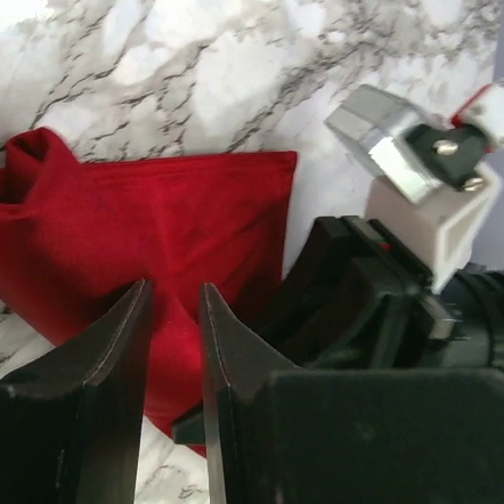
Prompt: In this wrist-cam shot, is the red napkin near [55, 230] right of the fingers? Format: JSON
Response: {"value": false}

